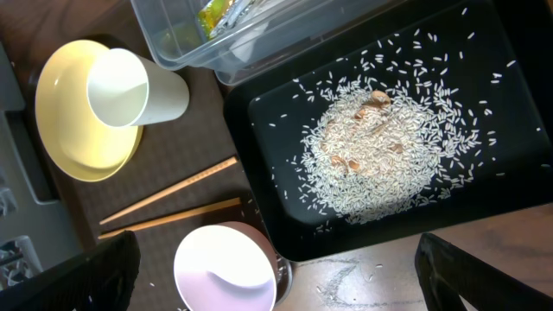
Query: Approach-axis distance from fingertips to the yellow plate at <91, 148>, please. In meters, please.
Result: Roughly 0.29 m
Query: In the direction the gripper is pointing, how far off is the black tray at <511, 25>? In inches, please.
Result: Roughly 7 in
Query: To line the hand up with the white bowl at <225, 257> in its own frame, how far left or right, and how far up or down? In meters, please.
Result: Left by 0.06 m, down by 0.18 m
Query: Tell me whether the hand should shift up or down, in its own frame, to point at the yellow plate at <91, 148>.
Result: Down
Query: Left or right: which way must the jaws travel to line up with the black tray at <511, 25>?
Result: Right
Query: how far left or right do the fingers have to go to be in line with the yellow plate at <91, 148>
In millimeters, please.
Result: Left by 259 mm
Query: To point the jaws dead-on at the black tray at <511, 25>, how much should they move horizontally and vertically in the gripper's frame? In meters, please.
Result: Right by 0.20 m, up by 0.07 m
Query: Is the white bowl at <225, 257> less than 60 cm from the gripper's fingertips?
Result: Yep
